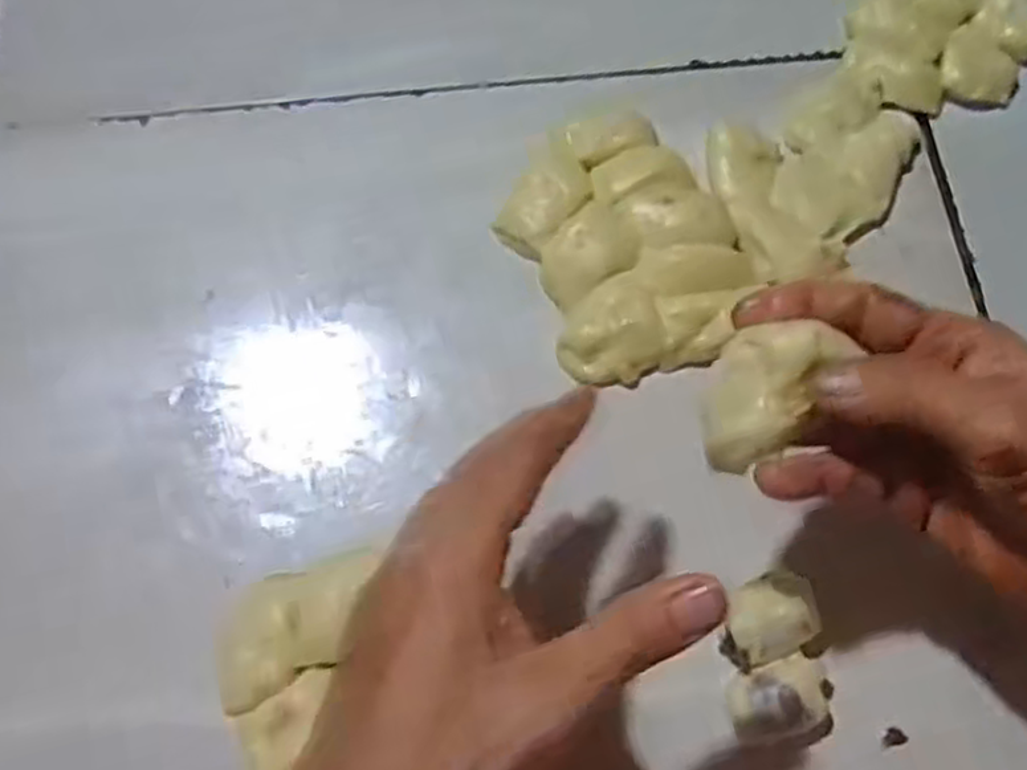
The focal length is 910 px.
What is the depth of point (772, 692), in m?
0.359
